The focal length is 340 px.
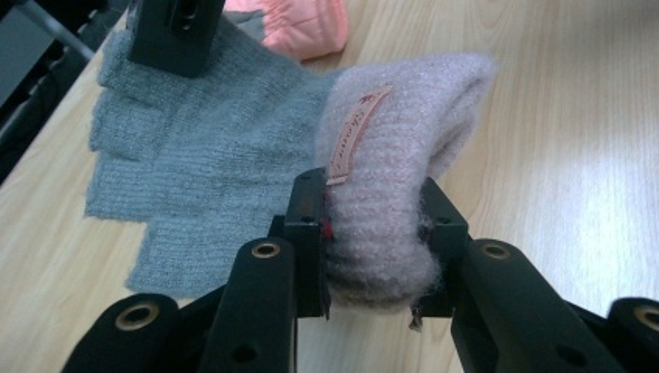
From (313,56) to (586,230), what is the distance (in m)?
0.24

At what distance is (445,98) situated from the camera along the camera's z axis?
0.10 metres

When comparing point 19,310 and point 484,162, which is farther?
point 19,310

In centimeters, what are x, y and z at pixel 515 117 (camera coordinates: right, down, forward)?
(12.3, -4.6, 22.3)

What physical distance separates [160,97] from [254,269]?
10.1cm

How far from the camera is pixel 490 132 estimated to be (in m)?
0.22

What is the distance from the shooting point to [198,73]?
0.404 feet

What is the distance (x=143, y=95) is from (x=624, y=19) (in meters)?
0.30

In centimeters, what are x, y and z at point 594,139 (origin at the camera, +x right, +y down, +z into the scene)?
(15.9, -2.9, 20.1)

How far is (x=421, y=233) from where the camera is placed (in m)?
0.08

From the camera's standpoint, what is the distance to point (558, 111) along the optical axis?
0.21m

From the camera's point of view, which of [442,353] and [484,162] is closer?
[442,353]

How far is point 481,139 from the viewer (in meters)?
0.22

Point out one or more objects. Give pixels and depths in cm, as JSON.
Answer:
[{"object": "small sewn label", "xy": [356, 132], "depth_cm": 9.7}, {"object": "fuzzy pale mauve", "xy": [392, 179], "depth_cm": 8.7}]

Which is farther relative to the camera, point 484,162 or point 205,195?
point 484,162

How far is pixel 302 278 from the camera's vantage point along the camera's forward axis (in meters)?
0.08

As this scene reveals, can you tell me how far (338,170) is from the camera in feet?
0.32

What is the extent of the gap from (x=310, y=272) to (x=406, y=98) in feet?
0.18
